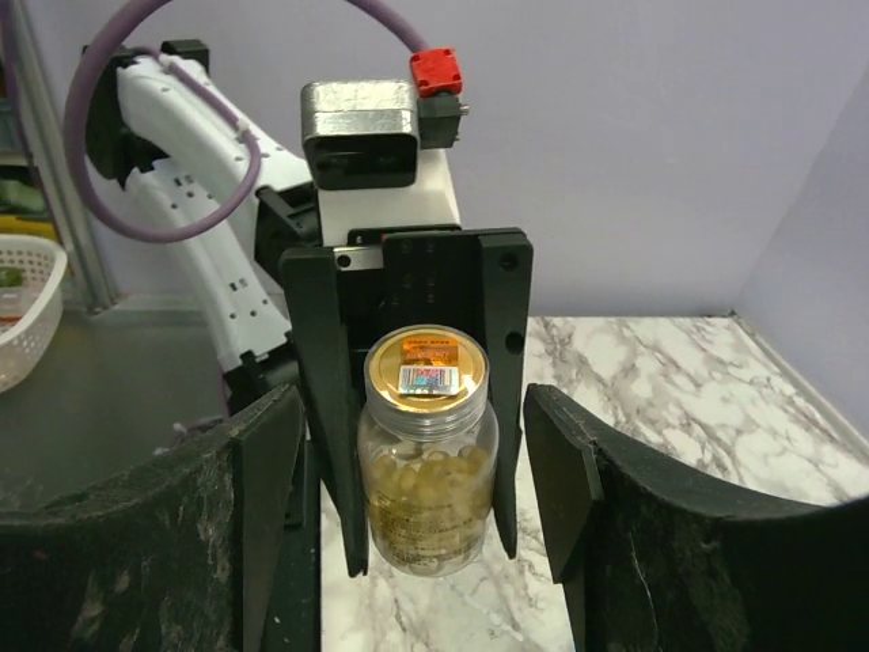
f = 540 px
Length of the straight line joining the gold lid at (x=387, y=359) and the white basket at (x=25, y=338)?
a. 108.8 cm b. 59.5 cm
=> b
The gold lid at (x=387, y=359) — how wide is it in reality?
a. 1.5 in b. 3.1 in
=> a
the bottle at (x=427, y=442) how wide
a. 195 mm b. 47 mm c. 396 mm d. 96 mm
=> b
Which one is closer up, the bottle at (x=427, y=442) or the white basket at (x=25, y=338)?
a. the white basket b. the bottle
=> b
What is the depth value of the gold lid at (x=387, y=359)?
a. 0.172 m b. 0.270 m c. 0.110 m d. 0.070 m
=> a
